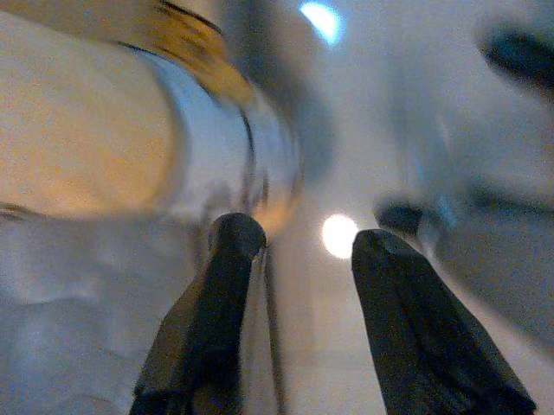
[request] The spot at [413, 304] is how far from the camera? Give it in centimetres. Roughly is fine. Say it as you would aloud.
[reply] Seven centimetres
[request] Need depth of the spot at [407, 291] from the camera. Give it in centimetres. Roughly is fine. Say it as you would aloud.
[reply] Seven centimetres
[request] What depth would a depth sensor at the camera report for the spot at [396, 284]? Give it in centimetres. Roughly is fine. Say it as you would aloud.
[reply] Seven centimetres
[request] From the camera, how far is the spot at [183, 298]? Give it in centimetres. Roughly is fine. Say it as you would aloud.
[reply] Seven centimetres
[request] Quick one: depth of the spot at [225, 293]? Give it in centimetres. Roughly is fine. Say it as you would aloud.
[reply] Seven centimetres
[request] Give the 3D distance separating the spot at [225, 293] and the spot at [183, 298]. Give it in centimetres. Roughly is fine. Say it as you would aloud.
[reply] One centimetre
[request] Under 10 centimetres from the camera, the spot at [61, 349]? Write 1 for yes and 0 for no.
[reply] 0
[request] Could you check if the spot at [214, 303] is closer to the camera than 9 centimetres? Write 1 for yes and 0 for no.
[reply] 1
